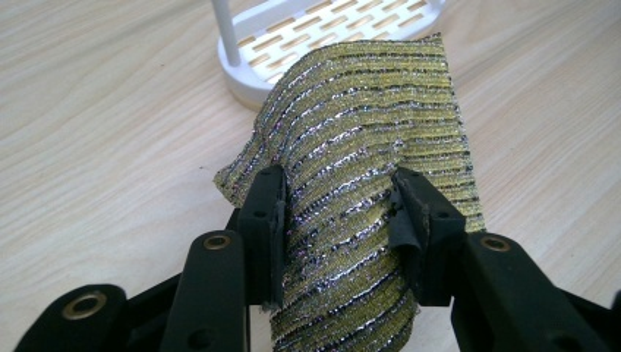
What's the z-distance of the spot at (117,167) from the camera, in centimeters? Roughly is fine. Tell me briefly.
The spot at (117,167) sits 19 cm from the camera.
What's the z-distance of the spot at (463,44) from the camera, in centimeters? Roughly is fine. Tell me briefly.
The spot at (463,44) sits 23 cm from the camera.
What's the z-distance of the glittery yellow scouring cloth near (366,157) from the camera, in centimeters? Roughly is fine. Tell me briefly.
The glittery yellow scouring cloth near (366,157) sits 9 cm from the camera.
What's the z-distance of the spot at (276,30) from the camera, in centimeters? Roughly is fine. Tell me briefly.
The spot at (276,30) sits 21 cm from the camera.
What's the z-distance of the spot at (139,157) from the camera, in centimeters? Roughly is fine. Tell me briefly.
The spot at (139,157) sits 19 cm from the camera.
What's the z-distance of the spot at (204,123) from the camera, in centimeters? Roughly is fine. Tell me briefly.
The spot at (204,123) sits 20 cm from the camera.
